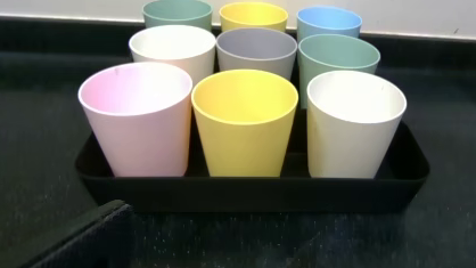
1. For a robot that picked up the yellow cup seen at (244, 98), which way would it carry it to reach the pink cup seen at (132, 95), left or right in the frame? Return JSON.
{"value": "left"}
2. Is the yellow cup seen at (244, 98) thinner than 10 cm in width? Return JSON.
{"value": true}
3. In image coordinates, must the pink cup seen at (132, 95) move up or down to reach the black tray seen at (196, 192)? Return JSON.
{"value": "down"}
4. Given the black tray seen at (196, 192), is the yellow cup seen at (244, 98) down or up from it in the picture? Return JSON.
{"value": "up"}
